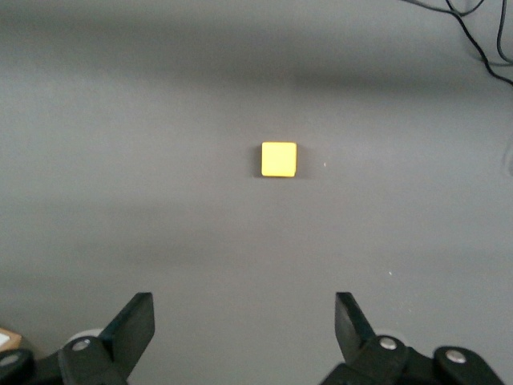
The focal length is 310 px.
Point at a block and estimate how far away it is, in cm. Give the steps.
Location: (278, 154)
Endpoints: (262, 159), (296, 159)
Span in pixels = 296 - 262 = 34 px
Real span ≈ 5.1 cm
Distance = focal length · real span / span in pixels = 310 · 5.1 / 34 = 46.5 cm
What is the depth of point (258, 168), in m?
0.527
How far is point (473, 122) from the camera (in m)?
0.510
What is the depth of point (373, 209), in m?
0.538
